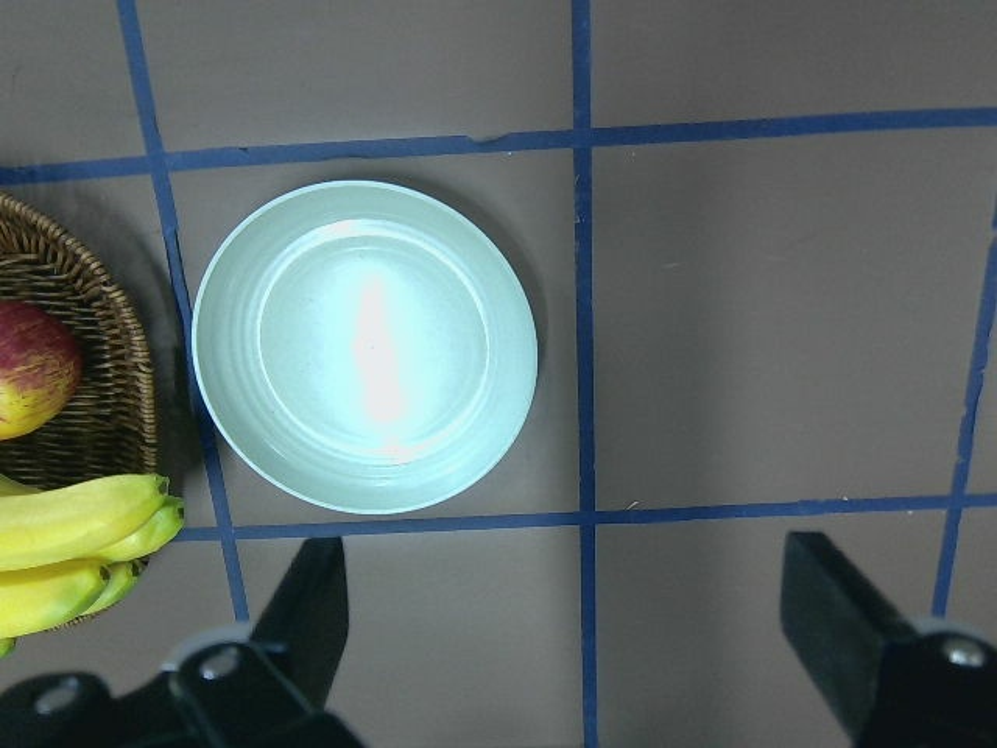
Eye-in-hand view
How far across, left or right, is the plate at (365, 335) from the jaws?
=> left: 10.3 centimetres
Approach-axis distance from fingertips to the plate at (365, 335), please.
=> about 27.3 centimetres
